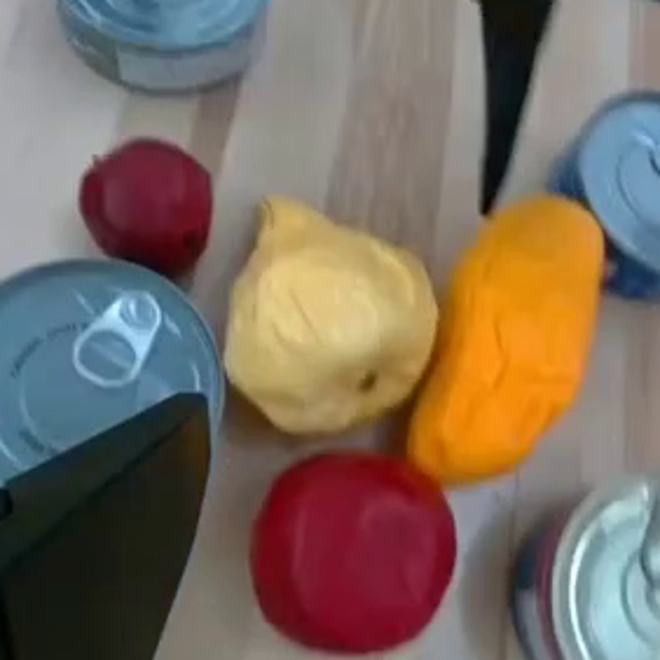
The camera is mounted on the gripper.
(1) the yellow fruit at (x=328, y=340), width
I need it in m. Use a full sentence.
Solution: The width of the yellow fruit at (x=328, y=340) is 0.068 metres.
